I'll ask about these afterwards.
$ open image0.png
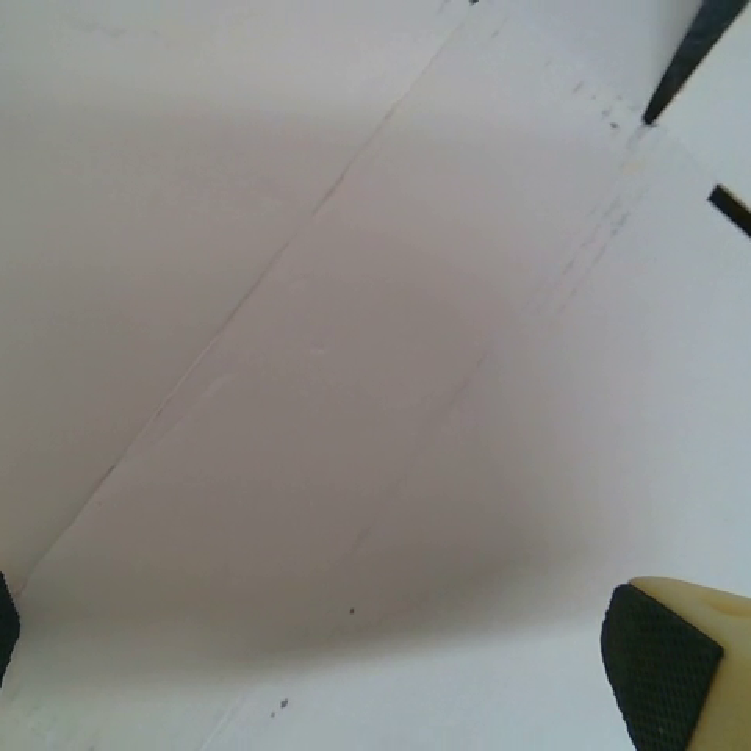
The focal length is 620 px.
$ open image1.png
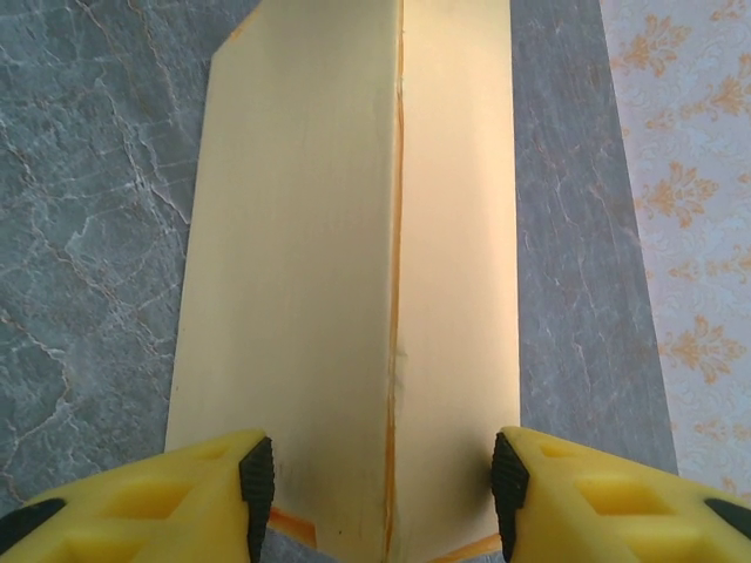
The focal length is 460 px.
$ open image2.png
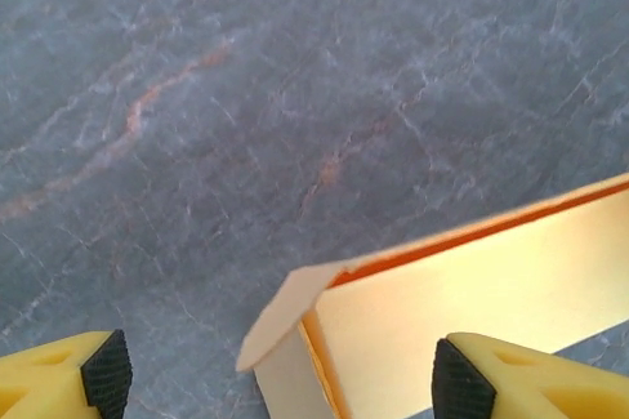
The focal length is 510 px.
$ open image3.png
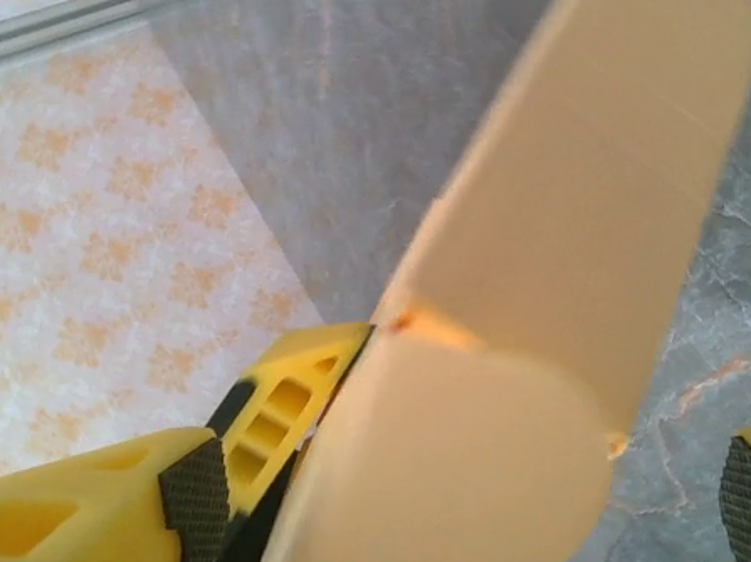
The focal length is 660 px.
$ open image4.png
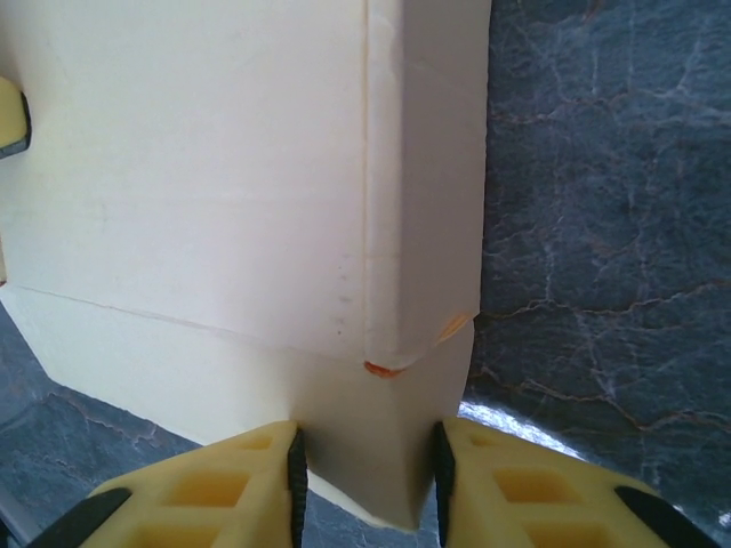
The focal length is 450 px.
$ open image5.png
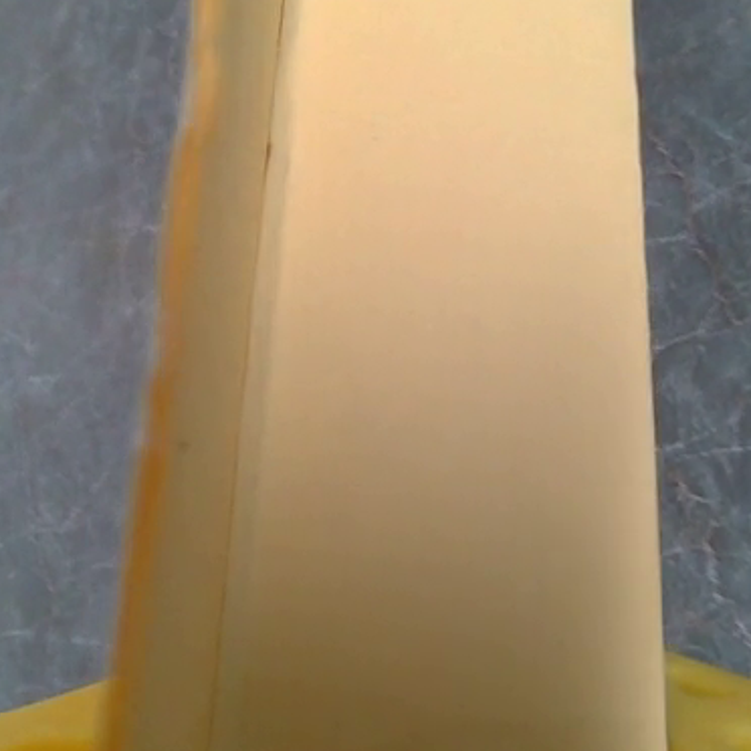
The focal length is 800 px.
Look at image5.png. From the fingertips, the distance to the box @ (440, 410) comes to 1.9 in.
